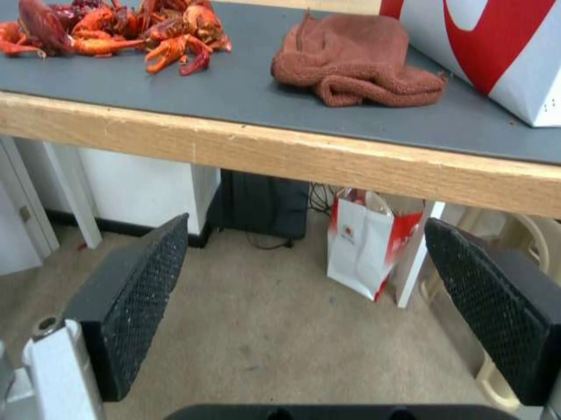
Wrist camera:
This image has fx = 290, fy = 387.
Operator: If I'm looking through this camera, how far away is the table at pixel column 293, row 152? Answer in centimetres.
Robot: 20.0 centimetres.
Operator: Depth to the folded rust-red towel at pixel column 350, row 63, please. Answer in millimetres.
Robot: About 222 millimetres from the camera.
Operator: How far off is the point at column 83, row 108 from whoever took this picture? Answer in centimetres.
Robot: It's 21.3 centimetres away.
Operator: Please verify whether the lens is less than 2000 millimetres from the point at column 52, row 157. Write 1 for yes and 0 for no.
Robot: 1
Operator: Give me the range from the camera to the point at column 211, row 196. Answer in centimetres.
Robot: Looks like 123.6 centimetres.
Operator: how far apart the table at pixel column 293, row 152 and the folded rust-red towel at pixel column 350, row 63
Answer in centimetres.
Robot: Best guess: 7.6 centimetres.
